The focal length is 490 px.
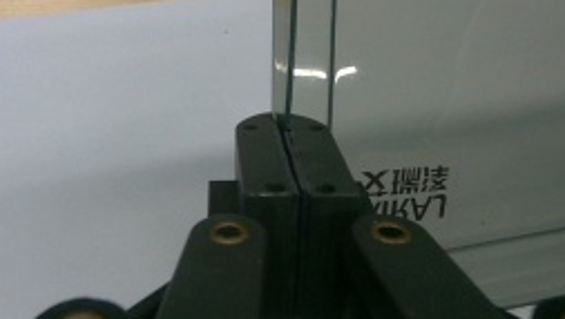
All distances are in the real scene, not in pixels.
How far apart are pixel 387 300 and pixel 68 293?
0.11m

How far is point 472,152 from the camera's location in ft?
0.56

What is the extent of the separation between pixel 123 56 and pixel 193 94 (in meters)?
0.03

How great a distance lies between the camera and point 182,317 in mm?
56

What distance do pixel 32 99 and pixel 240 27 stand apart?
9.0 cm

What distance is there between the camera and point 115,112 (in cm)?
17.1

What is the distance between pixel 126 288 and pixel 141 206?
0.03 meters

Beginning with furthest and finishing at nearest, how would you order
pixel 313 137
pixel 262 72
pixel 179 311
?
pixel 262 72 > pixel 313 137 > pixel 179 311

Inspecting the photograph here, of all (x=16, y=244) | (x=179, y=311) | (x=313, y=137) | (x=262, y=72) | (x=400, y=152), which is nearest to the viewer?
(x=179, y=311)

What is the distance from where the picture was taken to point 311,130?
0.360ft

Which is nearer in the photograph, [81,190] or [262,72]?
[81,190]

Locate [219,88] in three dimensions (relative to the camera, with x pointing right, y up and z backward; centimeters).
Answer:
(-2.5, 2.8, -18.9)

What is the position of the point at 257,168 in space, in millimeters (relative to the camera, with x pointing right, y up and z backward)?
(-5, -2, -90)

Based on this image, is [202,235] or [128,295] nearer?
[202,235]

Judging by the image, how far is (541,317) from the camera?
6.0 cm

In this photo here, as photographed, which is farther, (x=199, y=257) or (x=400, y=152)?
(x=400, y=152)

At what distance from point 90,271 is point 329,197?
9.6 cm

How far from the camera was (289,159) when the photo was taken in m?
0.10

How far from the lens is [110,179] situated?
15.9 centimetres

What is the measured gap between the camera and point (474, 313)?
5.9 centimetres

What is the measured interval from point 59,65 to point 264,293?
14.7 cm

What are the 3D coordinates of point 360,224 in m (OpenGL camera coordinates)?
(0.012, -0.010, -0.076)

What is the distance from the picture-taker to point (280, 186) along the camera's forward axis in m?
0.08
